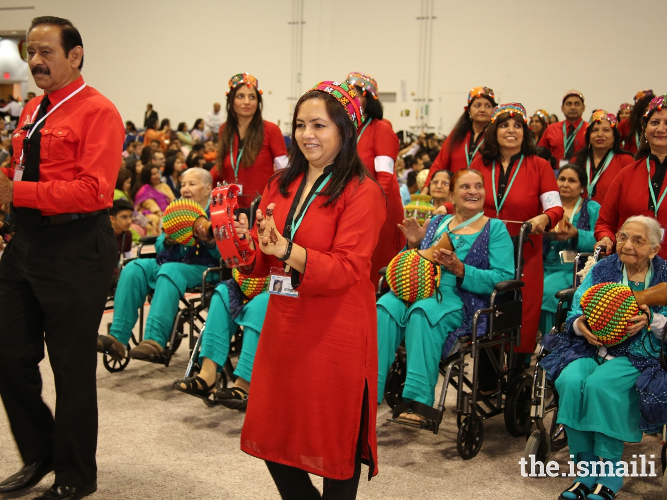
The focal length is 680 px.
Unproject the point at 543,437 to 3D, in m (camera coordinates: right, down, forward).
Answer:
(0.89, 0.80, 2.87)

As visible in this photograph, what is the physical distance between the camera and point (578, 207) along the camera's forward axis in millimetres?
4213

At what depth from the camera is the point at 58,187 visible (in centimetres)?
216

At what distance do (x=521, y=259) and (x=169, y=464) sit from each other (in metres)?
1.87

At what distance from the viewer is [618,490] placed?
8.53ft

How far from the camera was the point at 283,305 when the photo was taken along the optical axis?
1.80 meters

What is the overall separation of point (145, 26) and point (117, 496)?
1590 cm

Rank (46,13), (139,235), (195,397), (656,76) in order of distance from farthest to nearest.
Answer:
(46,13) → (656,76) → (139,235) → (195,397)

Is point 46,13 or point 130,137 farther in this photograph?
point 46,13

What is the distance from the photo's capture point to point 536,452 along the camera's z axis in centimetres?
288

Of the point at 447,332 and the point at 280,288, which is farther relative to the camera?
the point at 447,332

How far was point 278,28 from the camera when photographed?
15.1 meters

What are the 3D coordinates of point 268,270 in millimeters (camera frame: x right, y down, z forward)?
(-183, 59, 1903)

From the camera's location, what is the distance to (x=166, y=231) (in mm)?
3841

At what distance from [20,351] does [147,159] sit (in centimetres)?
682

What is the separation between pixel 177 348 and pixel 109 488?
1.32 m

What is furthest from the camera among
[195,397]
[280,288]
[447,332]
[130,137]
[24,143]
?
[130,137]

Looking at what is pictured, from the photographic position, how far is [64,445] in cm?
235

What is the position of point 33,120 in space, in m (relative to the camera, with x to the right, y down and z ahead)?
(-1.03, -0.44, 2.31)

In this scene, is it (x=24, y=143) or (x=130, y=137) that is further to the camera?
(x=130, y=137)

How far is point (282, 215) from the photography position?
6.07ft

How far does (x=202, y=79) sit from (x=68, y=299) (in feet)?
48.7

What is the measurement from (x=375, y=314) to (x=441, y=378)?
2.85 m
